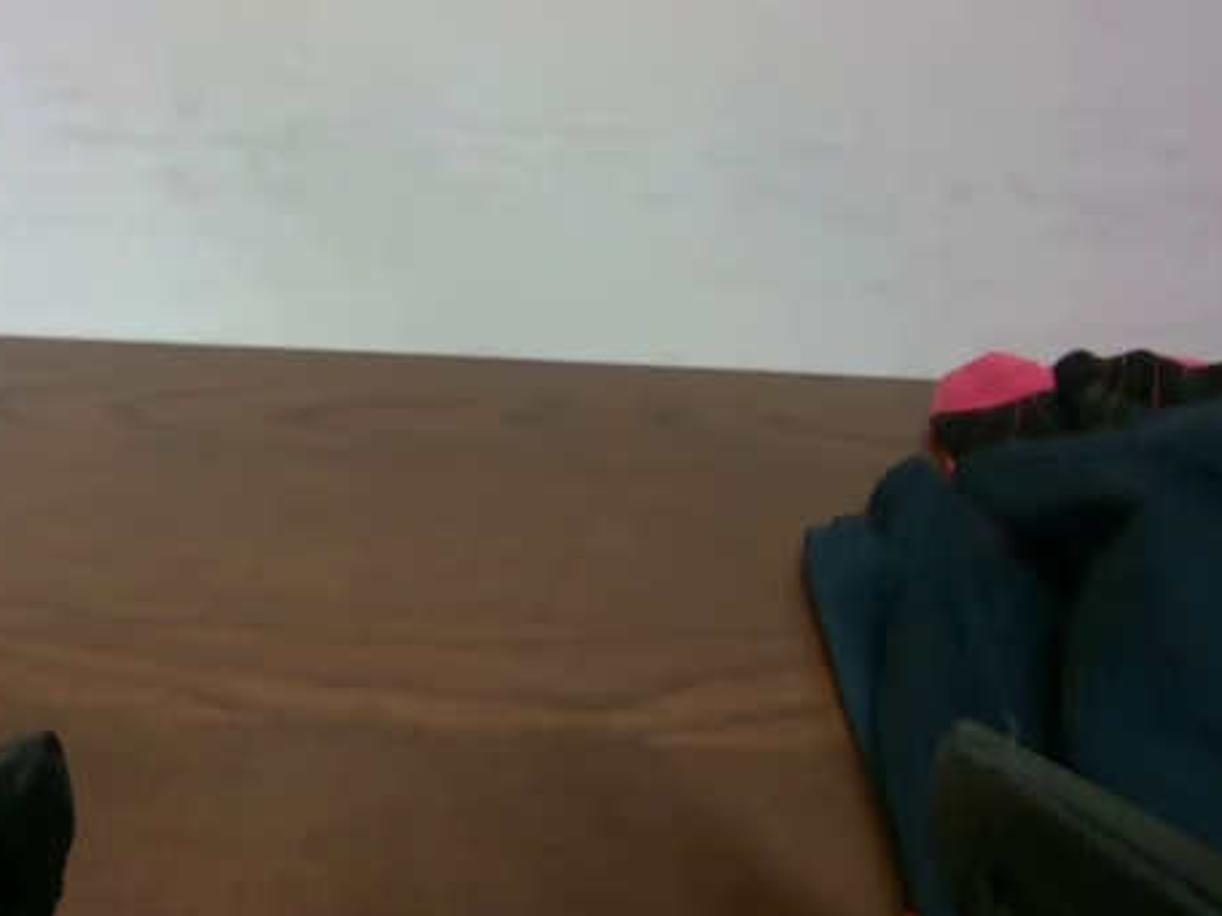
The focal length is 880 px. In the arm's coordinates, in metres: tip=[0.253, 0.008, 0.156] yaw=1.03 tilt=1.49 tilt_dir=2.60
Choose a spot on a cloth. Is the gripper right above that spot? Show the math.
Cloth: at (992, 632)
Spot straight below the gripper: below the image
Offset right in the image ≈ 0.193 m
Offset up in the image ≈ 0.197 m
Image right, in the arm's axes = (cos(yaw), sin(yaw)) = (cos(1.03), sin(1.03)) = (0.515, 0.857)
Image up, in the arm's axes = (-sin(yaw), cos(yaw)) = (-0.857, 0.515)
Move = offset right × image right + offset up × image up = 0.193 × (0.515, 0.857) + 0.197 × (-0.857, 0.515) = (-0.069, 0.267) m
New position = tip + move = (0.253, 0.008) + (-0.069, 0.267) = (0.184, 0.275) m
Distance to move = √((-0.069)² + 0.267²) = 0.276 m
Lined up (within 0.02 m)? 0.276 ≥ 0.02, so no
